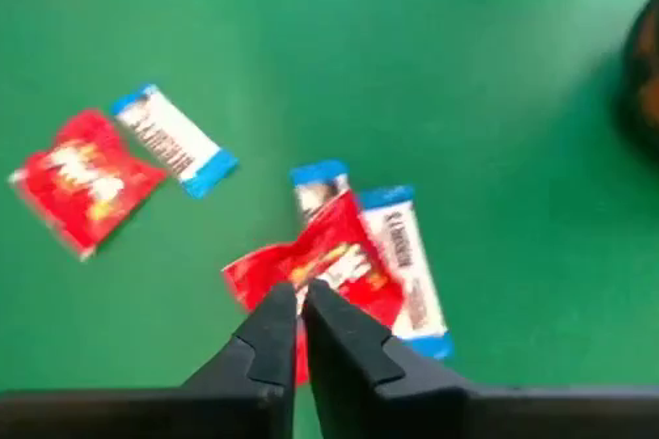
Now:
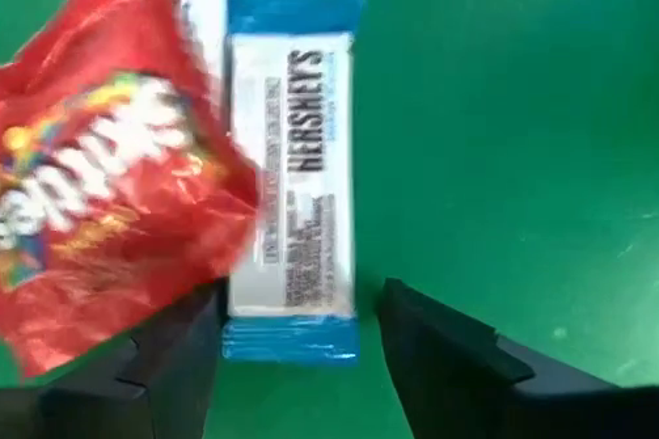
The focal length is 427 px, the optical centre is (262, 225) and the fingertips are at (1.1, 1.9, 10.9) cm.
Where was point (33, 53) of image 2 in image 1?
[303, 238]
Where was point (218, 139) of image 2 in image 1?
[381, 267]
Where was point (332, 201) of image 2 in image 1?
[419, 280]
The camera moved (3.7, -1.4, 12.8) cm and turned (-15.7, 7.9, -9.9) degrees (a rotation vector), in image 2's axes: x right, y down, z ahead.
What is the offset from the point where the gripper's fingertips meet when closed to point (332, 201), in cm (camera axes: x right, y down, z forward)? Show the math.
Match in image 1: (419, 280)
Lens distortion: small, but the parallax is too slight for a reliable depth
Depth by eye ≈ 10.4 cm
Right of the camera = (x − centre x) × depth ÷ focal length = (332 − 262) × 10.4 ÷ 427 = 1.7 cm
Down from the camera = (y − centre y) × depth ÷ focal length = (201 − 225) × 10.4 ÷ 427 = -0.6 cm
Offset = (right, down, depth) − fingertips = (1.7, -0.6, 10.4) − (1.1, 1.9, 10.9) = (0.6, -2.5, -0.5) cm
Would closing now pinch that exact spot? no
